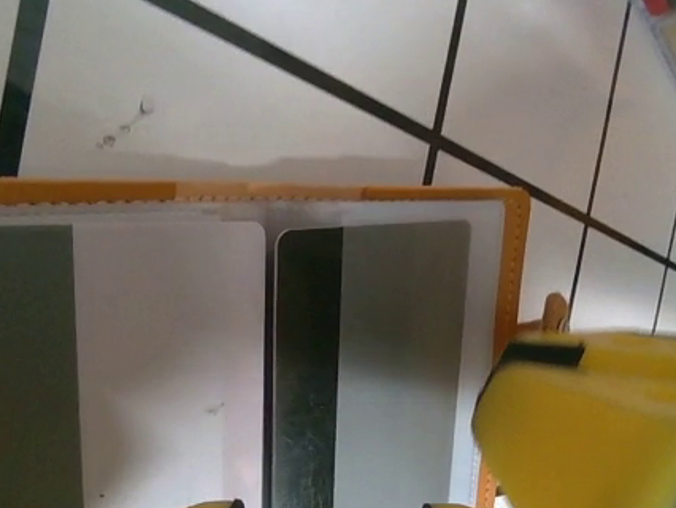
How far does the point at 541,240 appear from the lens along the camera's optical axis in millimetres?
211

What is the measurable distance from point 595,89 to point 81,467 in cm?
20.8

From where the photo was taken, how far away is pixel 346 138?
141mm

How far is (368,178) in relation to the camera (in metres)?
0.15

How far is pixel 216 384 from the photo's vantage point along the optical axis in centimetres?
10.8

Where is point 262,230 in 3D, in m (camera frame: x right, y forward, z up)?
(-0.013, 0.111, 0.004)

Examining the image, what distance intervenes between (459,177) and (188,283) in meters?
0.10

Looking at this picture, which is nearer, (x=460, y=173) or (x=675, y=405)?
(x=675, y=405)

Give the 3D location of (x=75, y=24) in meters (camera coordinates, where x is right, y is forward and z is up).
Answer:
(-0.040, 0.097, 0.035)

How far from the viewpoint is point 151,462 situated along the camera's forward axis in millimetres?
100

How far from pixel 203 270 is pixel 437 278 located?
61 mm

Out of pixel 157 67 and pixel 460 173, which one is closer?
pixel 157 67

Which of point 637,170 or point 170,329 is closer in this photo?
point 170,329

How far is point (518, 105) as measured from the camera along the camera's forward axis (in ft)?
0.63

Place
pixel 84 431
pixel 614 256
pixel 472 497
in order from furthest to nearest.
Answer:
pixel 614 256 → pixel 472 497 → pixel 84 431

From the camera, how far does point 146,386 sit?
98 millimetres

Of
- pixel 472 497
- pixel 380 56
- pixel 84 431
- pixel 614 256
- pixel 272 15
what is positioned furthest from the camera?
pixel 614 256

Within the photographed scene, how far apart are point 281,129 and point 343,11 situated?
0.099 feet

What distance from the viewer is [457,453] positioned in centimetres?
16.0

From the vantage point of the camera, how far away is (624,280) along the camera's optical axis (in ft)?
0.89

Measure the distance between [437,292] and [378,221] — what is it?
27 mm

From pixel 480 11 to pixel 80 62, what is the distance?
113mm

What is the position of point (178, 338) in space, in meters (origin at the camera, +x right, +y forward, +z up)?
(-0.026, 0.102, -0.014)
